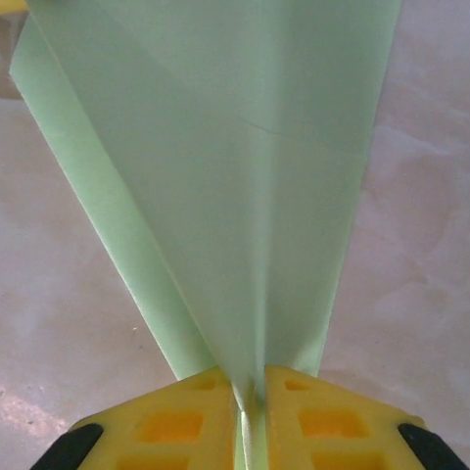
What two moves in the plane normal to the approach direction would put the TCP in line with the paper at (230, 196)?
Left by 5 mm / up by 39 mm.

gripper pushed 10 mm where it points... still short of the paper at (230, 196)? Yes or no?
Yes.

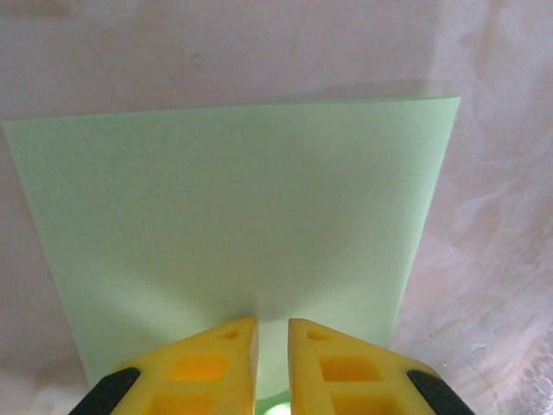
What two moves in the plane normal to the approach direction would put the TCP in line with the sheet at (232, 216)?
Left by 9 mm / up by 37 mm.

